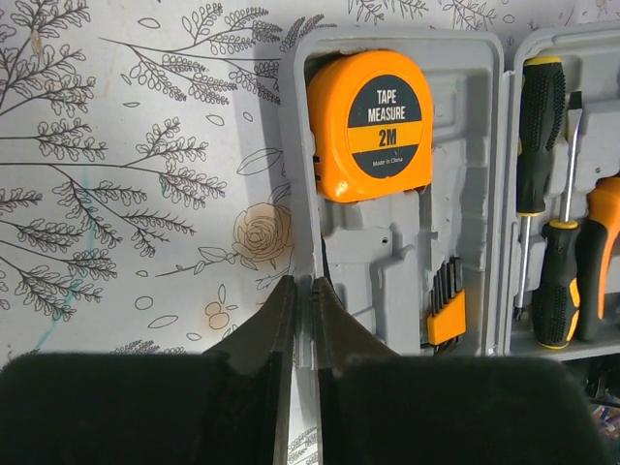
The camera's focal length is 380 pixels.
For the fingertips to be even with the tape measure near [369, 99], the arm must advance 5.1 cm.
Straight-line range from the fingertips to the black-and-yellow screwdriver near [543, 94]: 16.6 cm.
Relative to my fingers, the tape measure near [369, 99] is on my right.
